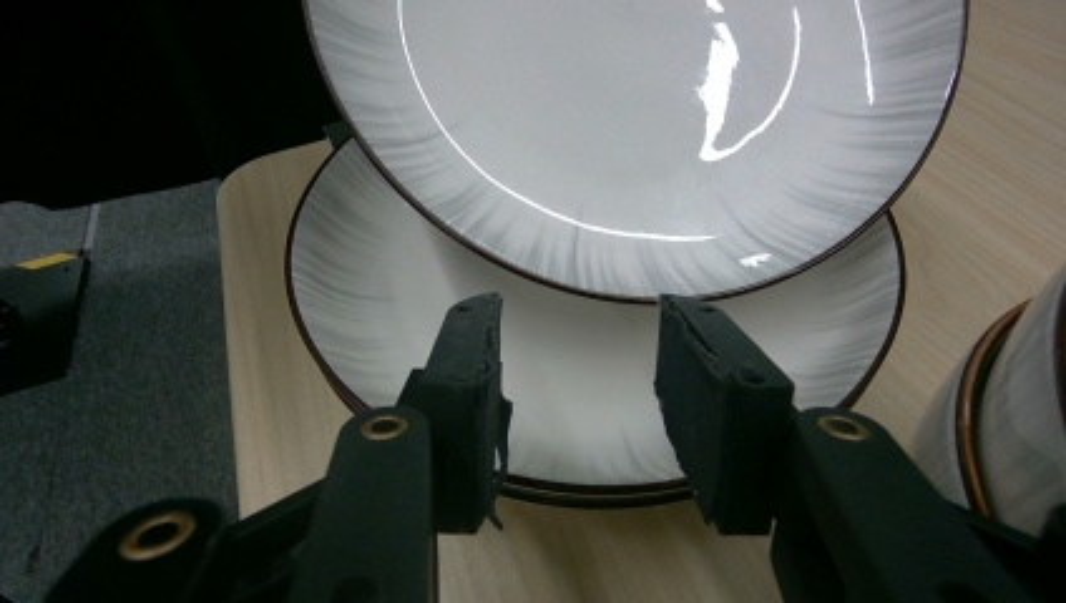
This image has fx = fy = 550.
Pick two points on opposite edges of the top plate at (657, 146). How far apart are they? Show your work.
True size ~ 15.0 cm
Edges: (368, 149), (926, 149)
Size in the image = 926 - 368 = 558 px
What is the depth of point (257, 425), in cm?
17.0
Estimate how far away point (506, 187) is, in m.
0.157
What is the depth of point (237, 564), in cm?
5.9
